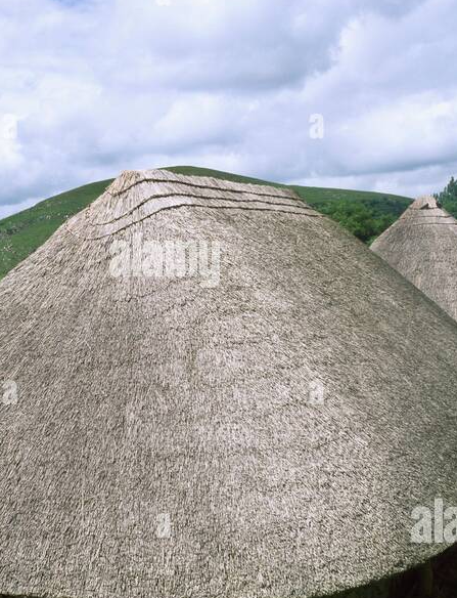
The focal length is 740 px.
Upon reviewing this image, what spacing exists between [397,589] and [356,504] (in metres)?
2.65

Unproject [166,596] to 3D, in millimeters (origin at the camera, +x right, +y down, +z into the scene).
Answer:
(-714, 3343, 8228)

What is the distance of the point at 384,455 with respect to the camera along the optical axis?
9576 mm

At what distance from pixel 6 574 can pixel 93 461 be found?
1686mm

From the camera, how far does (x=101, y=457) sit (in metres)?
9.31

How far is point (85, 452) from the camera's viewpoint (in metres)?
9.41

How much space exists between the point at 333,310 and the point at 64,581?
5.98 meters

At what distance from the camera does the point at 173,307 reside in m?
10.6

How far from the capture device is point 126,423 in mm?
9552

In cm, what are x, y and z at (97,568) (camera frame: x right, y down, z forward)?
(-154, 315, 849)

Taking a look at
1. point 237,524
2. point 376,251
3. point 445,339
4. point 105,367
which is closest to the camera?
point 237,524

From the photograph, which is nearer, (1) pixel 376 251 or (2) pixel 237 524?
(2) pixel 237 524

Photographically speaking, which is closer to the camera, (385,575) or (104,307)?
(385,575)

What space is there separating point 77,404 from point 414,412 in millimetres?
4857

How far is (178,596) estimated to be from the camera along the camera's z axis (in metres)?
8.21

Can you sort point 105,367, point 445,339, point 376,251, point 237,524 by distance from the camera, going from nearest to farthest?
point 237,524 < point 105,367 < point 445,339 < point 376,251

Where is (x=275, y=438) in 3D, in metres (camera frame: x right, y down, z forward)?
(0.56, 1.75, 9.25)

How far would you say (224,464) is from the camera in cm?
899

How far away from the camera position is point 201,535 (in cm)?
855

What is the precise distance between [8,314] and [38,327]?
933 millimetres

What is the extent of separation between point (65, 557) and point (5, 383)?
3024mm

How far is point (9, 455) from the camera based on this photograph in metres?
9.68

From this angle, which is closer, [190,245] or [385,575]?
[385,575]
